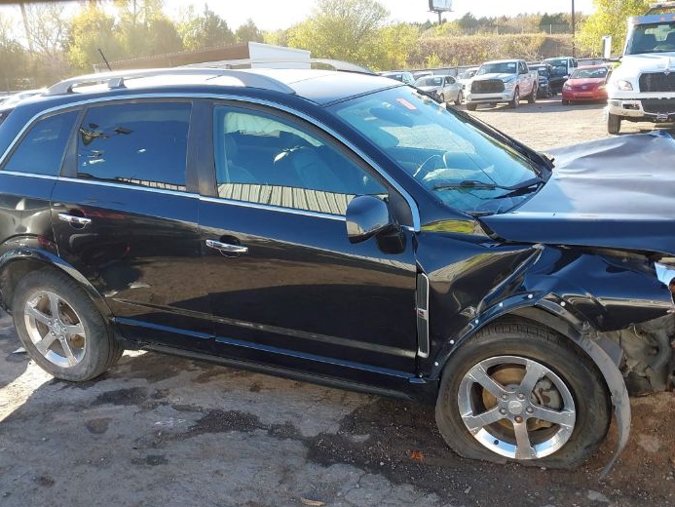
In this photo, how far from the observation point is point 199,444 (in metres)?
3.47

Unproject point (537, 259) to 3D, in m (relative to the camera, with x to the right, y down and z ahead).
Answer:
(0.89, 0.03, 2.77)

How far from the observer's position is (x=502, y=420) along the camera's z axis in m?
3.09

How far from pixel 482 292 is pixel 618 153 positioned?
1788 millimetres

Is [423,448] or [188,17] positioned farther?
[188,17]

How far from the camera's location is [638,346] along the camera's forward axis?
2.89 meters

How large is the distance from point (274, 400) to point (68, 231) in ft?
5.36

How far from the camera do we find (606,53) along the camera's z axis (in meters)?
16.2

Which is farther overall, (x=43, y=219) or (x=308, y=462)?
(x=43, y=219)

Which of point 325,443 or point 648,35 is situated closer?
point 325,443

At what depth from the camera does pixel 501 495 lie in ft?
9.37

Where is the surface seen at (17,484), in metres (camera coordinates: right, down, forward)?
(-1.66, 1.19, 3.25)

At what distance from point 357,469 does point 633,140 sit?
2.86 metres

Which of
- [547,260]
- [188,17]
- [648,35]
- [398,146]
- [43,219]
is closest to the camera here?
[547,260]

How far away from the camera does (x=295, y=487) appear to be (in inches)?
119

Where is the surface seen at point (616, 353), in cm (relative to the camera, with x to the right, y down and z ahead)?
(126, 45, 279)

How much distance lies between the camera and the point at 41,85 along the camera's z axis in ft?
160

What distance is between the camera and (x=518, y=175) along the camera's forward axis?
3.56m

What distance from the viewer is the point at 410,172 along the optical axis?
3099mm

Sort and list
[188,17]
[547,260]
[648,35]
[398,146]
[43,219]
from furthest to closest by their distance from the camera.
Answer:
[188,17] > [648,35] > [43,219] > [398,146] > [547,260]

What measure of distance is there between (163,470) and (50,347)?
1.58 meters

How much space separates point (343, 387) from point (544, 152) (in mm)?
2323

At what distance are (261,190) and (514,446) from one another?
1822 mm
